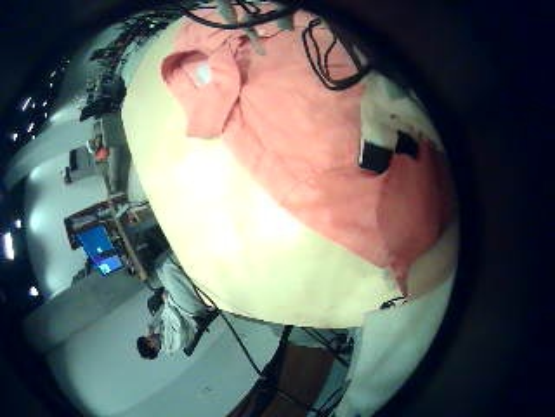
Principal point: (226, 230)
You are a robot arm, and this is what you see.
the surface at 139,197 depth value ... 2.645m
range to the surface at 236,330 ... 1.532m
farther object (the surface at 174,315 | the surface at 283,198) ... the surface at 174,315
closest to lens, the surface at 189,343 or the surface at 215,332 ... the surface at 189,343
